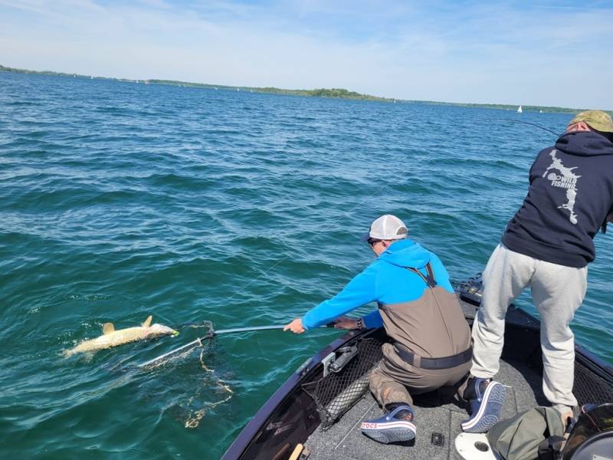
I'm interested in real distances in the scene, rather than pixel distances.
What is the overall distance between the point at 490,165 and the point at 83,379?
25.1 metres

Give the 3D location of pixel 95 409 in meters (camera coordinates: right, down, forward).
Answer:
(-2.88, 2.44, 5.68)

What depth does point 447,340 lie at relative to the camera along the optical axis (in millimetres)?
3572

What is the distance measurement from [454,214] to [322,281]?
7.45 meters

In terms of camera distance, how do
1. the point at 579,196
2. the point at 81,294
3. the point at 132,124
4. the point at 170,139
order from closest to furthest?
the point at 579,196 → the point at 81,294 → the point at 170,139 → the point at 132,124

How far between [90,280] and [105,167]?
983 centimetres

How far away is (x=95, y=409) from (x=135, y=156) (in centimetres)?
1606

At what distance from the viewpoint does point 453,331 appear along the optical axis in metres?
3.61

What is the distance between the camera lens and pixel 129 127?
29.2m

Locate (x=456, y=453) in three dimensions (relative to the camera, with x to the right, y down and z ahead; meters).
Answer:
(1.29, 1.92, 3.58)

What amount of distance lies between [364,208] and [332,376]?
433 inches

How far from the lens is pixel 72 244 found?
10.2 m

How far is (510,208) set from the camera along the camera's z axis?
16.5 metres

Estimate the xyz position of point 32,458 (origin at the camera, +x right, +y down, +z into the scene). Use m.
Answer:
(-3.23, 2.68, 4.91)

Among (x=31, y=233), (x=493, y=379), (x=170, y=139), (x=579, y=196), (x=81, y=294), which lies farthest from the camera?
(x=170, y=139)

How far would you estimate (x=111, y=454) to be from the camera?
197 inches

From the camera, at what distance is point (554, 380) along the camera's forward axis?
3832 millimetres

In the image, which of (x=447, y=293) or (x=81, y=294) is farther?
(x=81, y=294)

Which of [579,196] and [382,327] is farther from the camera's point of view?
[382,327]

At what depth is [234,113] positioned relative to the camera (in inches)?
2026

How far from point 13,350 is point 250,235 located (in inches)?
238

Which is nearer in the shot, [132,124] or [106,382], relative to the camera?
[106,382]

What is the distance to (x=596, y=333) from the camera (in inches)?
317
